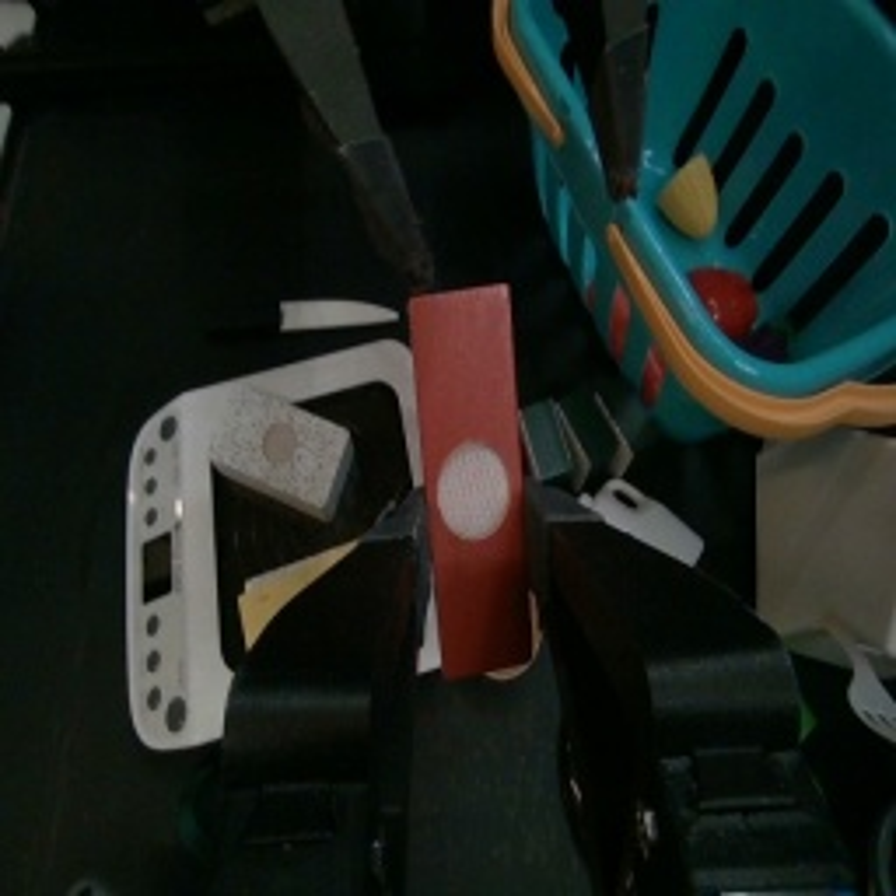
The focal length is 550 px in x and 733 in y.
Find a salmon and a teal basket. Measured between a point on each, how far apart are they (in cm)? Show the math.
Salmon: at (467, 474), depth ≈ 13.2 cm
Teal basket: at (754, 211), depth ≈ 36.9 cm
Offset in the image plane ≈ 23.6 cm
Depth offset = 36.9 − 13.2 = 23.7 cm
Distance = √(offset in the image plane² + depth offset²) = √(23.6² + 23.7²) = 33.4 cm
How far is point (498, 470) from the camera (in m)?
0.132
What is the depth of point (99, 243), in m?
0.411
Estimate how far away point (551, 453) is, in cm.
31.4
